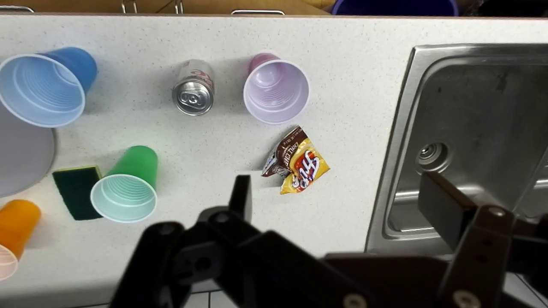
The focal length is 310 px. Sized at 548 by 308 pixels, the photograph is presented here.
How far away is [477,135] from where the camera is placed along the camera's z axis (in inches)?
28.54

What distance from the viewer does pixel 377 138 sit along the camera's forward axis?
0.629 m

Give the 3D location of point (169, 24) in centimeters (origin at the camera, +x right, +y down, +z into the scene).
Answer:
(-16.1, -19.7, 47.5)

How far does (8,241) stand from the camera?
49.6 cm

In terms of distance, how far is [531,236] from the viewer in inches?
4.36

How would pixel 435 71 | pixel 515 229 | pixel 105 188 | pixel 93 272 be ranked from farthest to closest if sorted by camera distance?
1. pixel 93 272
2. pixel 435 71
3. pixel 105 188
4. pixel 515 229

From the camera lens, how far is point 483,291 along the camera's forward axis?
7.1 cm

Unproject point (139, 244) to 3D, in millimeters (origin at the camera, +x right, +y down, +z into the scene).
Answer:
(-44, 29, 102)

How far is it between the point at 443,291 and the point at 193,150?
0.553 m

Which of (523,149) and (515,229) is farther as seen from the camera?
(523,149)

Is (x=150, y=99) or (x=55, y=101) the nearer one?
(x=55, y=101)

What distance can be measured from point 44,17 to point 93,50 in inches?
2.73

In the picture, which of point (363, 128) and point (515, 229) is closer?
point (515, 229)

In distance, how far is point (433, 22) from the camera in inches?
20.47

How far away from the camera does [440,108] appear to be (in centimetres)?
66.8

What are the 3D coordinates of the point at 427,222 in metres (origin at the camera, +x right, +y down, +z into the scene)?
(0.386, 0.175, 0.801)

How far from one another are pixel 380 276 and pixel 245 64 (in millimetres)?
478

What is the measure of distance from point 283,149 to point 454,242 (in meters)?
0.465

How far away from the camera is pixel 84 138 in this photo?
0.543 metres

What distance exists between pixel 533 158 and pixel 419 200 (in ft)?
2.545

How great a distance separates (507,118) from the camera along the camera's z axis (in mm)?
710

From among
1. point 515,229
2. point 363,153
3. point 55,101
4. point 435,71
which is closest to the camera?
point 515,229

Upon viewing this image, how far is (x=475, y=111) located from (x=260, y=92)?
1.619ft
